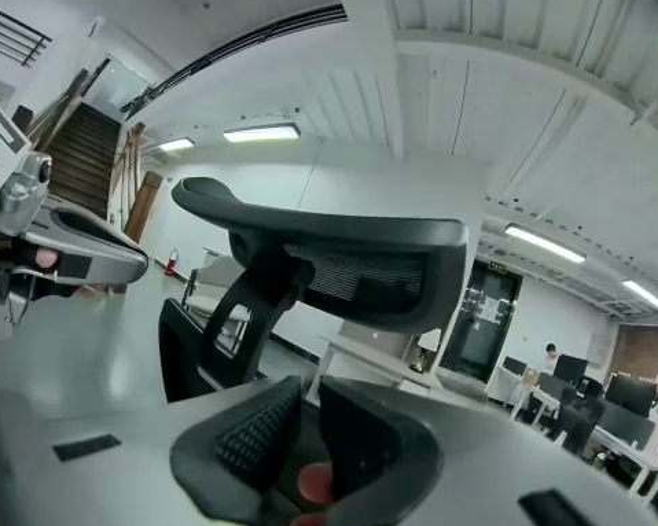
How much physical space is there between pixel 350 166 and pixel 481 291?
373.2 centimetres

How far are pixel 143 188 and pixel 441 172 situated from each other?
3035mm

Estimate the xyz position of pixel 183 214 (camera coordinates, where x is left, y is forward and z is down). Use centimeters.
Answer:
(264.3, 324.5, -93.1)

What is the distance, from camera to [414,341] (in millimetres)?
1669

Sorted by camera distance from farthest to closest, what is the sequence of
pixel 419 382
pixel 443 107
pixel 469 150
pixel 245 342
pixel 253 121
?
1. pixel 253 121
2. pixel 469 150
3. pixel 443 107
4. pixel 419 382
5. pixel 245 342

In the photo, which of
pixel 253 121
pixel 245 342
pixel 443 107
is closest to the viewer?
pixel 245 342

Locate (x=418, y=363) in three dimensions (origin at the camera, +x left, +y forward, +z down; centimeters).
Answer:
(-74.1, 153.5, 80.0)

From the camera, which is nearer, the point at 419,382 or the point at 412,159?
the point at 419,382

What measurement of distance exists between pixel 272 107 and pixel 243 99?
38.6 centimetres

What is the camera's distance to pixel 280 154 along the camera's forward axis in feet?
9.003

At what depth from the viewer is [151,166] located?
4.241 metres

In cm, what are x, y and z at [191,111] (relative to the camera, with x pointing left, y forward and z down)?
(202.8, 242.1, -238.8)

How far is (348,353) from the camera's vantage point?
1493mm

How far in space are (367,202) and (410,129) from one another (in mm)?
911

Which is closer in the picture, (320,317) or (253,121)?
(320,317)

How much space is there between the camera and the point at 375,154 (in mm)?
2300

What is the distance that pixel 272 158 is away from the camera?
9.097 ft

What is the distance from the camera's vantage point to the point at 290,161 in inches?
104.49

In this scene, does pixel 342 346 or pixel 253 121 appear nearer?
pixel 342 346

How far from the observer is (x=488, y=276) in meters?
3.901

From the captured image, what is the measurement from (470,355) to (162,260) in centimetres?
644.6

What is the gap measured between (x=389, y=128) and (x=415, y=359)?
2.306m

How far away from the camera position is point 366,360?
144.4cm
